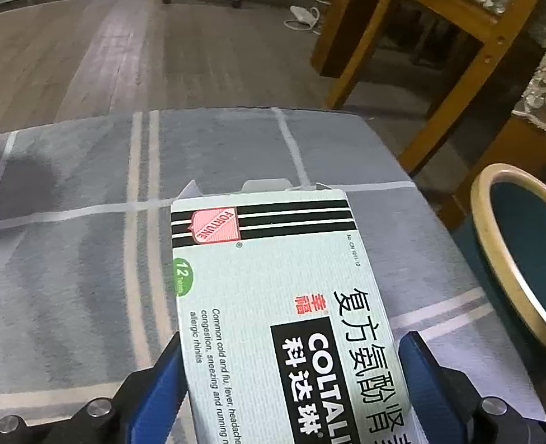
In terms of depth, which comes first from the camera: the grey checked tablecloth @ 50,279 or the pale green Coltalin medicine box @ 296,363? the pale green Coltalin medicine box
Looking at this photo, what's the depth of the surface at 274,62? The surface at 274,62 sits about 95.8 centimeters away.
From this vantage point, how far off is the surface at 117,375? The camera is 14.8 centimeters from the surface at 117,375.
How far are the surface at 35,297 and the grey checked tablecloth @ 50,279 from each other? My estimate is 1.4 centimeters.
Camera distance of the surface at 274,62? Roughly 95.3 centimeters from the viewpoint.
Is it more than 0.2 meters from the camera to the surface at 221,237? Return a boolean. False
